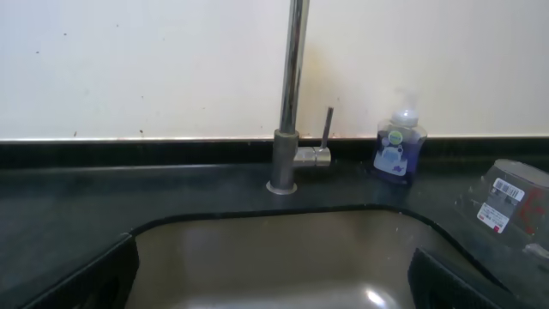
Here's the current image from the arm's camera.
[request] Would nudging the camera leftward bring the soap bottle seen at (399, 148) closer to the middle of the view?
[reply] No.
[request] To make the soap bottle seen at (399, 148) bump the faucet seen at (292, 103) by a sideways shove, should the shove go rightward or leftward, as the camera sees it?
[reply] Leftward.
